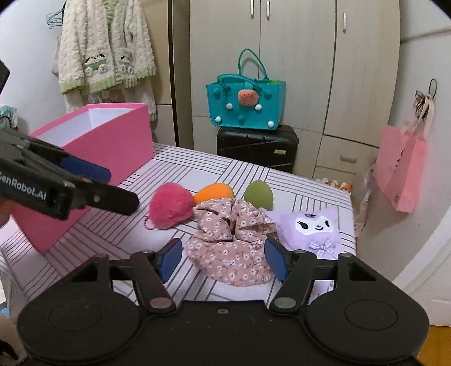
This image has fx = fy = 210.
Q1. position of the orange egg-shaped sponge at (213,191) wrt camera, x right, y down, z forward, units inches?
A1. (-0.4, -0.2, 9.9)

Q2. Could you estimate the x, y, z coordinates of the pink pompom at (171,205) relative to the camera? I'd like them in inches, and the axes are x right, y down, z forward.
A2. (-2.3, 0.4, 9.2)

